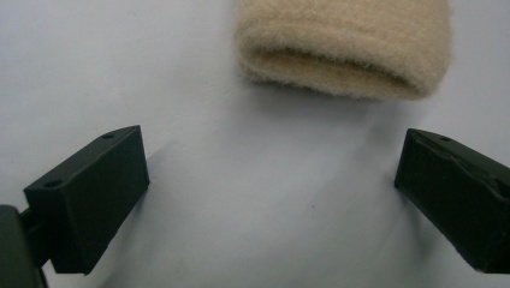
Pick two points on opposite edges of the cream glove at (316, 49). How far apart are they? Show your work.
Real size ≈ 7.1 cm
Edges: (237, 49), (449, 49)
Size in pixels = 449 − 237 = 212 px
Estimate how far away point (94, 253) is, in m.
0.062
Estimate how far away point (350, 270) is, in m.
0.086
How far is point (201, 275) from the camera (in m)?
0.084
